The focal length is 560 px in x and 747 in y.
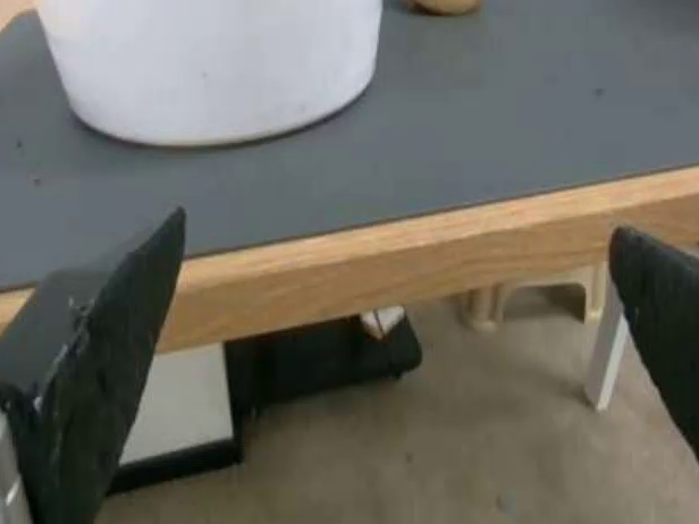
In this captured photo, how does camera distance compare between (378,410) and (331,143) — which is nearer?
(331,143)

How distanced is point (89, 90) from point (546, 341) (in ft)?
4.226

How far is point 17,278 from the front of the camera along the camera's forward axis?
8.50 inches

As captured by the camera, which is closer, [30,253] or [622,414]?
[30,253]

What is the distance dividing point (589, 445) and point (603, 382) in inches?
4.74

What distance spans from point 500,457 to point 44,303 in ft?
3.743

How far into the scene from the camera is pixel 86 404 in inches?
3.59

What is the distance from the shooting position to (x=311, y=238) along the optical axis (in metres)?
0.240

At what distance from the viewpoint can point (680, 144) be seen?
0.295m

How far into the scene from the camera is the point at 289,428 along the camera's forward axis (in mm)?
1203

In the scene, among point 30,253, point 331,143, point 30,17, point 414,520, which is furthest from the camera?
point 414,520

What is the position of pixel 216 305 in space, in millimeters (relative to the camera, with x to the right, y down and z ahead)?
(-56, 14, 231)

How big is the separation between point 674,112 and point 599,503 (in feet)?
2.949

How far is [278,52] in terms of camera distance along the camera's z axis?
27.5 centimetres

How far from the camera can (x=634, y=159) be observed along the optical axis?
28.3cm

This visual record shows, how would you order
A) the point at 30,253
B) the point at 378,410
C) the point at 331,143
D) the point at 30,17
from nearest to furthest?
the point at 30,253 → the point at 331,143 → the point at 30,17 → the point at 378,410

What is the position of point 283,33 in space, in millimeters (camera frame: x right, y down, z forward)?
(-33, -85, 271)

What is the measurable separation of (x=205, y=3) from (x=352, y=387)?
3.527 feet

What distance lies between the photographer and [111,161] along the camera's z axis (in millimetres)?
284

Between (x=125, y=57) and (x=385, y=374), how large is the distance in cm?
106.4

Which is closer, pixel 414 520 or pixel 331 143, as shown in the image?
pixel 331 143

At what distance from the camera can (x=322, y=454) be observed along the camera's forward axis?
3.780ft

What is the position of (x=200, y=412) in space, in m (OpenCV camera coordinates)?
(-0.298, 0.224, 1.108)
